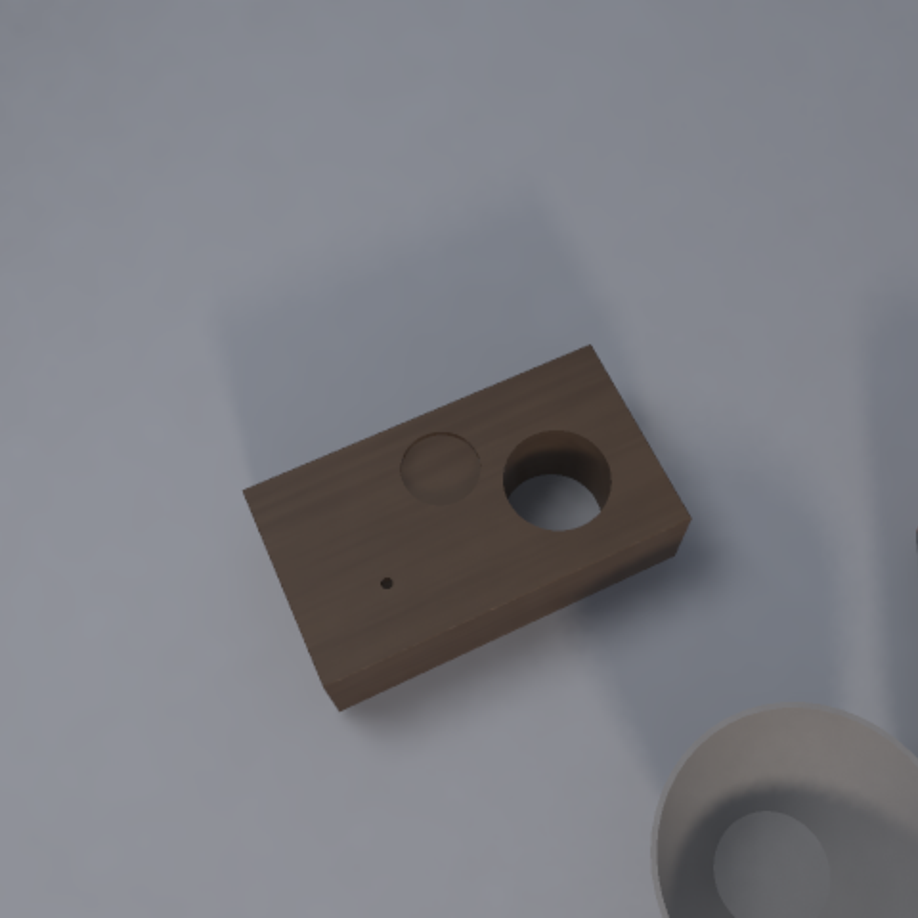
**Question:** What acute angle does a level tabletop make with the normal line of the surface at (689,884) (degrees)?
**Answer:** 28 deg

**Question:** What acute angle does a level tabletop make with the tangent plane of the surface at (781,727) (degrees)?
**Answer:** 64 deg

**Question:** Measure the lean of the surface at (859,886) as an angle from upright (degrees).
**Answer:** 29 deg

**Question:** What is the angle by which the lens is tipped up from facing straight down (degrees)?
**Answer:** 24 deg

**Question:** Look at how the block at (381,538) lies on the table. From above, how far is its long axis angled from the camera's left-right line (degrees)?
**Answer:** 25 deg

